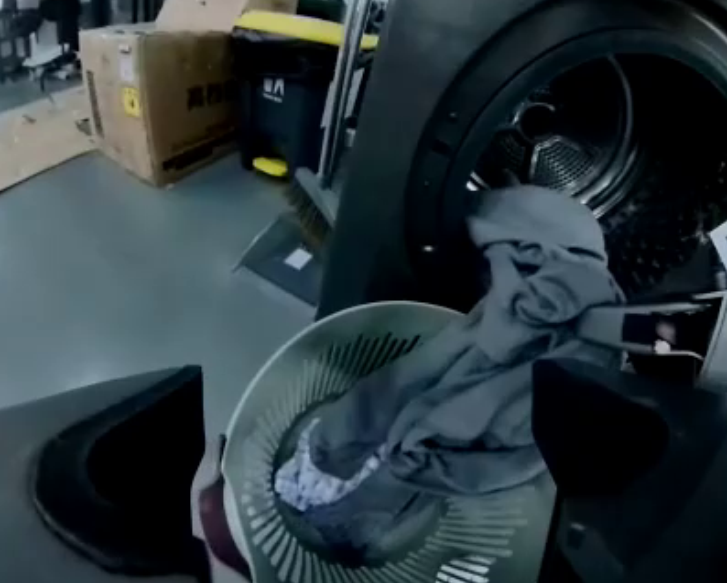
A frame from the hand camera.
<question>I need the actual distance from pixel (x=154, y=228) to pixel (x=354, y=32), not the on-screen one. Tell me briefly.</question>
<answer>It's about 0.712 meters.</answer>
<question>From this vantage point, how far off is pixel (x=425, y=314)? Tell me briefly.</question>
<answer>0.344 meters from the camera.</answer>
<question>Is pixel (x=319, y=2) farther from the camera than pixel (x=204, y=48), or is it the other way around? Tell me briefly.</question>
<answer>Pixel (x=319, y=2), by depth.</answer>
